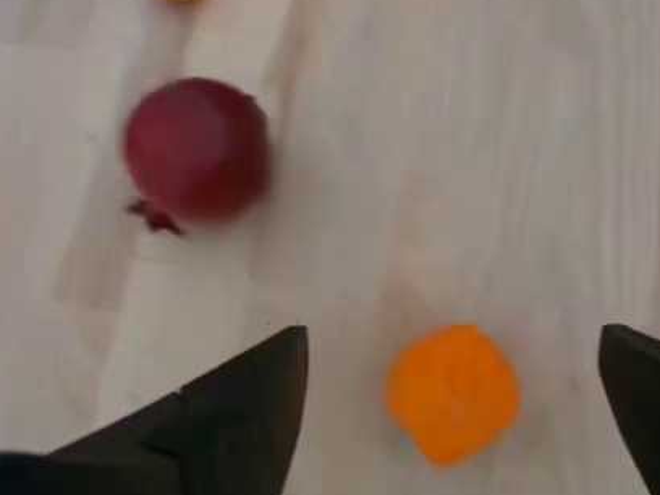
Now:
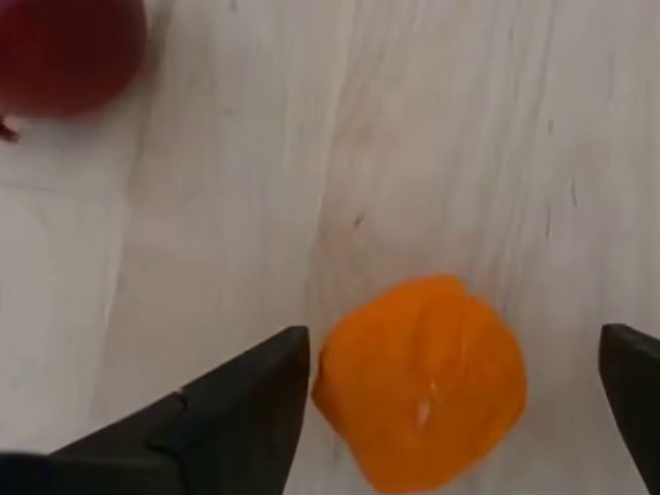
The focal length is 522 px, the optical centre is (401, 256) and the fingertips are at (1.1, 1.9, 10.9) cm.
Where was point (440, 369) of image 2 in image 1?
[465, 385]
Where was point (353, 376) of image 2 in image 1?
[410, 389]
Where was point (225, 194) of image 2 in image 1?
[317, 272]
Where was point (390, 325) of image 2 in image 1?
[432, 357]
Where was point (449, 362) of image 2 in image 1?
[470, 380]
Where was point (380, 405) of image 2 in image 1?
[429, 405]
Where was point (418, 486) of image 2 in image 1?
[452, 457]
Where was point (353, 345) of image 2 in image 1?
[409, 370]
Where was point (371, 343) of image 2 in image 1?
[420, 369]
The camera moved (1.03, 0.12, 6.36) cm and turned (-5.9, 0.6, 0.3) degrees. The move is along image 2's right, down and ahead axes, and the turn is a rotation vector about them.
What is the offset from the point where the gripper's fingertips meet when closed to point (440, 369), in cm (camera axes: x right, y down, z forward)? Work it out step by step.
Same point in image 1: (465, 385)
Lens distortion: small
Corrected for the turn = (465, 385) rotated by (5.9, -0.6, -0.3) degrees = (459, 329)
Shift in y = 329 - 369 = -40 px
Pixels from centre = 329 - 256 = 73 px
Depth = (focal length * move down - pixels from centre * move ahead) / shift = (522 * 0.12 - 73 * 6.36) / (-40) = (62.64 - 464.28) / (-40) = -401.64 / (-40) = 10.0 cm
Right of the camera = (x - centre x) * depth / focal length = (440 - 401) * 10.0 / 522 = 0.7 cm
Down from the camera = (y - centre y) * depth / focal length = (369 - 256) * 10.0 / 522 = 2.2 cm
From the fingertips = (right, down, depth) - fingertips = (0.7, 2.2, 10.0) - (1.1, 1.9, 10.9) = (-0.4, 0.3, -0.9) cm
Between the fingers? yes
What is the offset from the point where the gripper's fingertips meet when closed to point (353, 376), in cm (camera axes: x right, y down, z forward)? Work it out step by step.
Same point in image 1: (410, 389)
Lens distortion: small
Corrected for the turn = (410, 389) rotated by (5.9, -0.6, -0.3) degrees = (405, 333)
Shift in x = 405 - 353 = 52 px
Pixels from centre = 405 - 401 = 4 px
Depth = (focal length * move right - pixels from centre * move ahead) / shift = (522 * 1.03 - 4 * 6.36) / 52 = (537.66 - 25.44) / 52 = 512.22 / 52 = 9.9 cm
Right of the camera = (x - centre x) * depth / focal length = (353 - 401) * 9.9 / 522 = -0.9 cm
Down from the camera = (y - centre y) * depth / focal length = (376 - 256) * 9.9 / 522 = 2.3 cm
From the fingertips = (right, down, depth) - fingertips = (-0.9, 2.3, 9.9) - (1.1, 1.9, 10.9) = (-2.0, 0.4, -1.0) cm
Between the fingers? yes
